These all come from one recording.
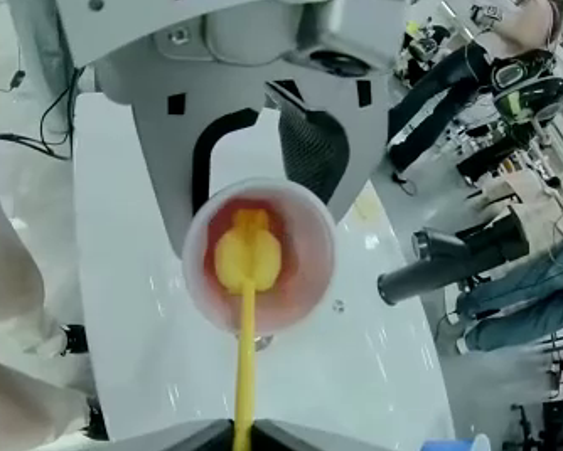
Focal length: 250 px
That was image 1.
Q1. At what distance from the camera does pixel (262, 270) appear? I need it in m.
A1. 0.137

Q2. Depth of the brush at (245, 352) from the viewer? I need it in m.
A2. 0.118

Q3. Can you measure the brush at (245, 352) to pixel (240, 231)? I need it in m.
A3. 0.066

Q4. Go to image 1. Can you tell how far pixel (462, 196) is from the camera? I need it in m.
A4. 2.445

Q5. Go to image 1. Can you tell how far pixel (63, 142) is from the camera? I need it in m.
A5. 1.048

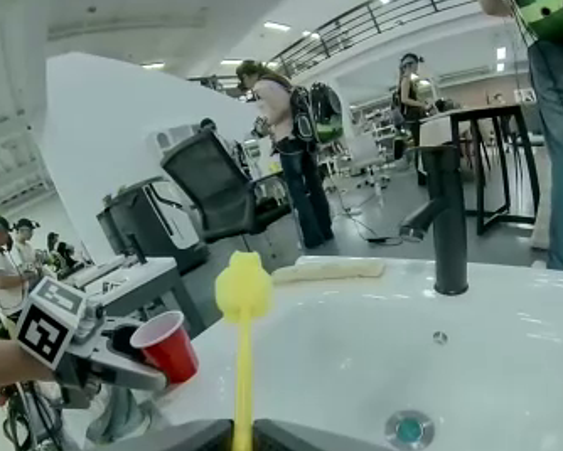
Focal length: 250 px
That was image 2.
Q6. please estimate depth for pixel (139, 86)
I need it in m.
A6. 3.619

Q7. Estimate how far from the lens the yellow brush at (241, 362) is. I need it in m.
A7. 0.115

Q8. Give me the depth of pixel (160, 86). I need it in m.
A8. 3.933

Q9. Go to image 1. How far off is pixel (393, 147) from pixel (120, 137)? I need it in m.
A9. 2.078

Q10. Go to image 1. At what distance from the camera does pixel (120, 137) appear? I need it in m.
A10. 0.269

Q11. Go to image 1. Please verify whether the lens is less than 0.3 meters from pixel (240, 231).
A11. Yes

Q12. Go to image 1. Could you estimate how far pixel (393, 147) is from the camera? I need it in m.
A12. 1.988

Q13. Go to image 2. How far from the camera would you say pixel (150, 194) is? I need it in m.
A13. 2.455

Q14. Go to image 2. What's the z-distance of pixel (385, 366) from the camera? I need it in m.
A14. 0.239

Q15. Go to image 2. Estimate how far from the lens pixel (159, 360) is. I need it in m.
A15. 0.262

